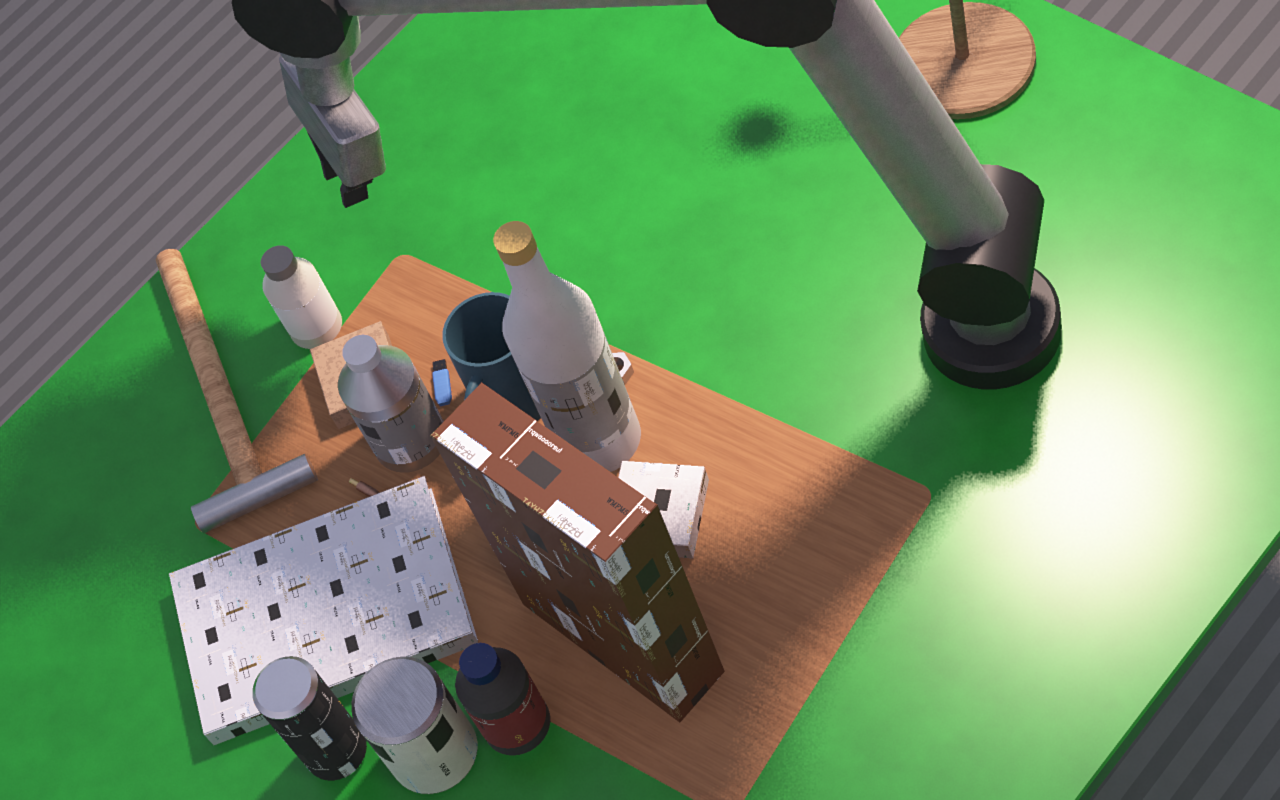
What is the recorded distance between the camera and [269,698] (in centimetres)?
170.9

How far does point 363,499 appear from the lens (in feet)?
6.303

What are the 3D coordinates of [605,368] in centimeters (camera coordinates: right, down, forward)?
(-2.8, -2.6, 181.1)

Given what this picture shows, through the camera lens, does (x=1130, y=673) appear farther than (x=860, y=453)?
No

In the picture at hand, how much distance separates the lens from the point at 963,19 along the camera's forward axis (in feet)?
6.591

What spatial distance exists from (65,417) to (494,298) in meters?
0.450

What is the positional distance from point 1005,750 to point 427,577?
0.502 m

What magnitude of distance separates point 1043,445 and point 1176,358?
0.137 m

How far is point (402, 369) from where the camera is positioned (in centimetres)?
187.3

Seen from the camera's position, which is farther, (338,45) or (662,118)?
(662,118)

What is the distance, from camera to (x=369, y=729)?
170.5cm

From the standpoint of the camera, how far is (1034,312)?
186.9 centimetres

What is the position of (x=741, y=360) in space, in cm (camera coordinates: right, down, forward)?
(8.9, -3.5, 194.5)

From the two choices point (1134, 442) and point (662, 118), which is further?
point (662, 118)

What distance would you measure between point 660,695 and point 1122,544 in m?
0.390

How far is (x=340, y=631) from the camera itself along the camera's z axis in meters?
1.857

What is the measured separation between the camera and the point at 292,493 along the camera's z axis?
1967 millimetres

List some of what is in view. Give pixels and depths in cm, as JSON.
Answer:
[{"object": "book", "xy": [321, 603], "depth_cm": 187.5}, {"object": "box", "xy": [581, 550], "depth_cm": 156.5}]
